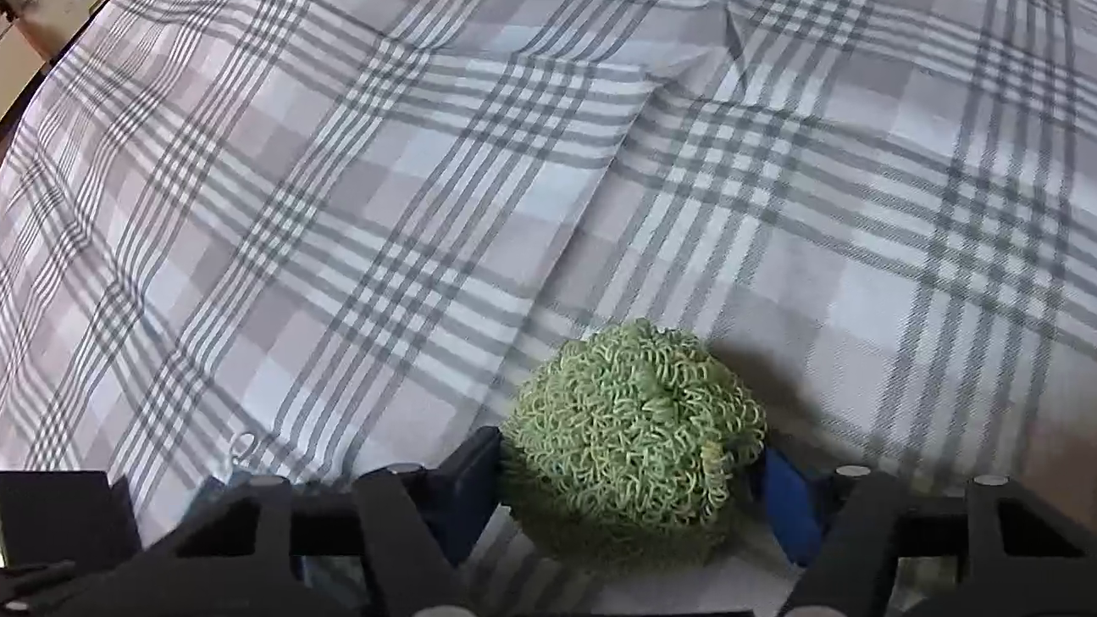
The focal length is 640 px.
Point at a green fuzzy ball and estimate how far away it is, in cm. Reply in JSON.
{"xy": [634, 434], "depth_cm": 12.0}
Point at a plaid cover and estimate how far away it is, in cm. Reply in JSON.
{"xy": [883, 63], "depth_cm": 22.4}
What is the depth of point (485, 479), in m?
0.12
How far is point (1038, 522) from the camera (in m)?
0.07
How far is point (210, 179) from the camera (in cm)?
27.7
